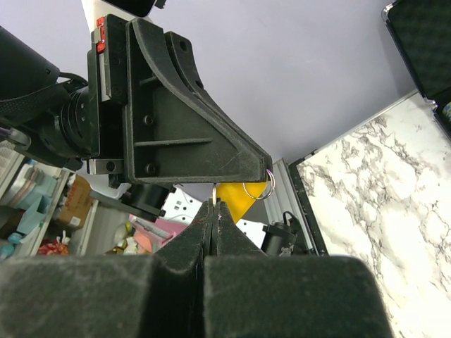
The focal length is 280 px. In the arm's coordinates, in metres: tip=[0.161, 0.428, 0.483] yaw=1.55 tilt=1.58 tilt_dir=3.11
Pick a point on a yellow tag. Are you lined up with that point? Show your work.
Yellow tag: pixel (230, 193)
Going straight down, the gripper lands at: (417, 335)
Error right in the picture ~ 0.006 m (measured parallel to the ground, though from here the point appears left of the landing spot)
Error up in the picture ~ 0.009 m
Picture right, in the arm's axes = (cos(yaw), sin(yaw)) = (cos(1.55), sin(1.55)) = (0.021, 1.000)
Picture up, in the arm's axes = (-sin(yaw), cos(yaw)) = (-1.000, 0.021)
Move = error right * picture right + error up * picture up = 0.006 * (0.021, 1.000) + 0.009 * (-1.000, 0.021) = (-0.009, 0.006) m
Target = tip + move = (0.161, 0.428) + (-0.009, 0.006) = (0.152, 0.434) m
Distance to move = sqrt((-0.009)**2 + 0.006**2) = 0.011 m
Lined up (within 0.02 m)? 0.011 < 0.02, so yes
